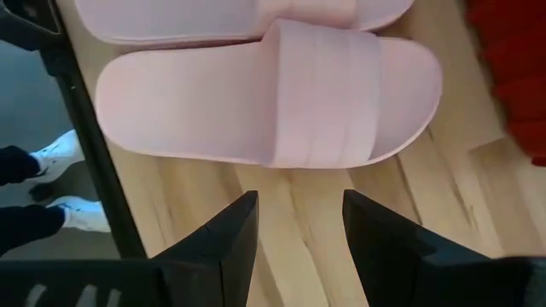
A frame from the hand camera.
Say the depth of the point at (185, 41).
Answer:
Roughly 21.3cm.
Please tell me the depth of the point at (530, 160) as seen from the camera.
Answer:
I'd estimate 22.0cm.
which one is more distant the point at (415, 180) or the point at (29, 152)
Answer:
The point at (29, 152), it's more distant.
